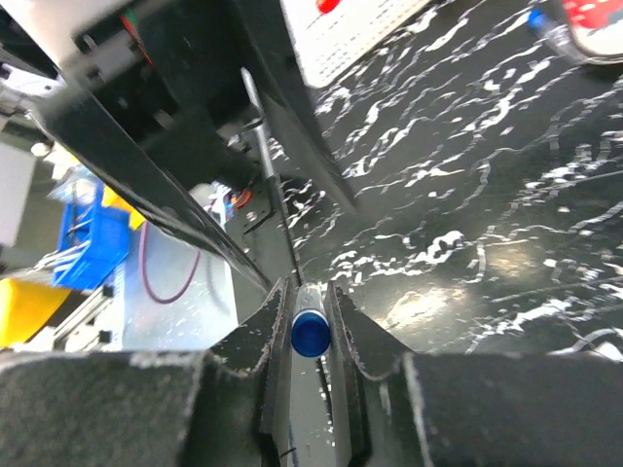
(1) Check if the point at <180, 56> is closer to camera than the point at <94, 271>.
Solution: Yes.
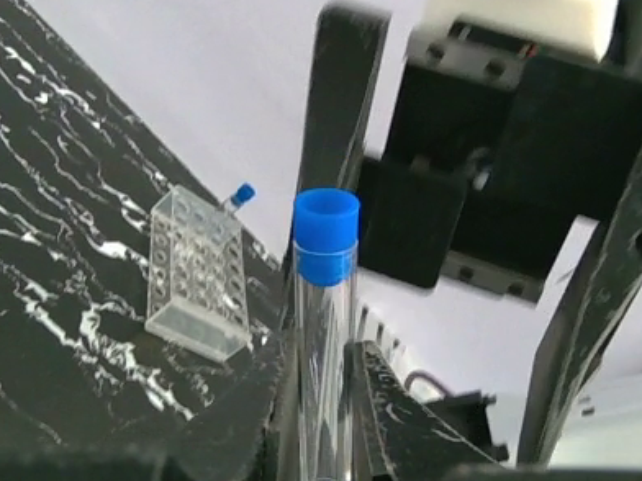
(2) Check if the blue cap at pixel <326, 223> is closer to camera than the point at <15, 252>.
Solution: Yes.
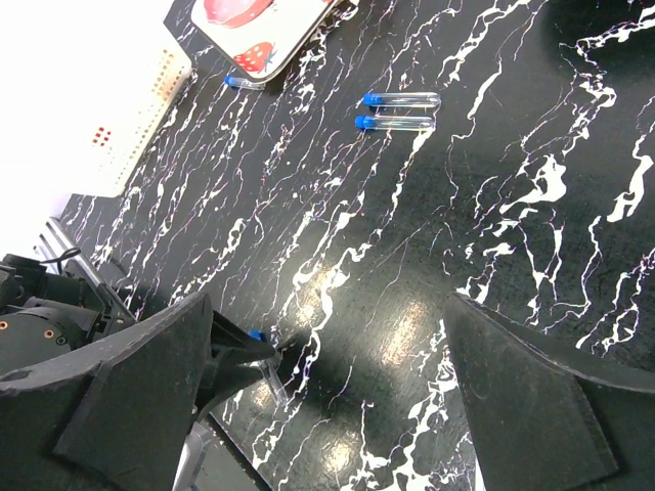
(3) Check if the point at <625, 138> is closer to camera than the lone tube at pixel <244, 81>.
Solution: Yes.
